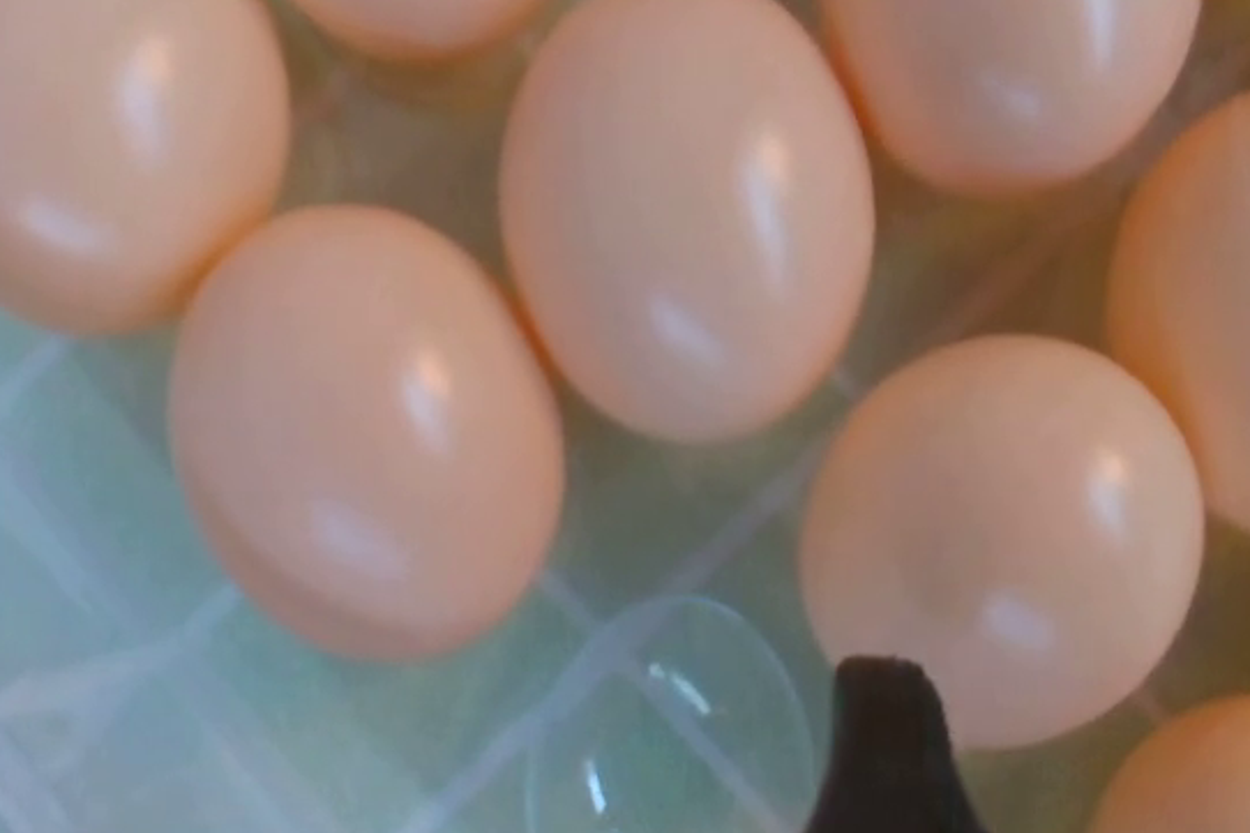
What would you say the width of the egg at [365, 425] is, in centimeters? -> 4.2 centimeters
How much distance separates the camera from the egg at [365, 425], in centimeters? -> 15.3 centimeters
